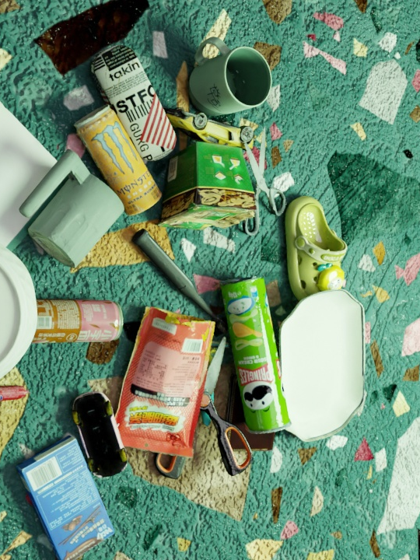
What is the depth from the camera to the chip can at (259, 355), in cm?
109.3
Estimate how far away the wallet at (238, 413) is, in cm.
114.7
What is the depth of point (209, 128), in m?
1.018
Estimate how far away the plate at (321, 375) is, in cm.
117.1
